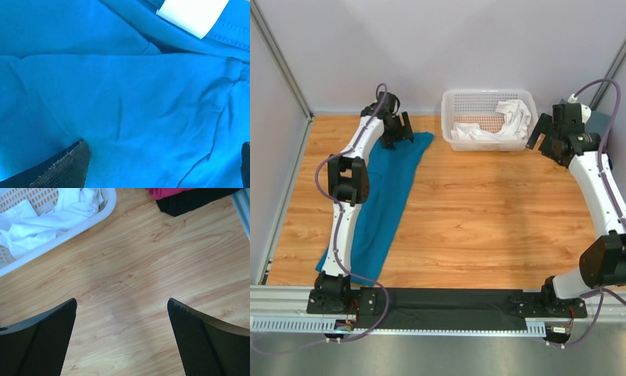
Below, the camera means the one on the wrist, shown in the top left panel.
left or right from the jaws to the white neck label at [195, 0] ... right
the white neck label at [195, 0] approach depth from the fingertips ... 0.04 m
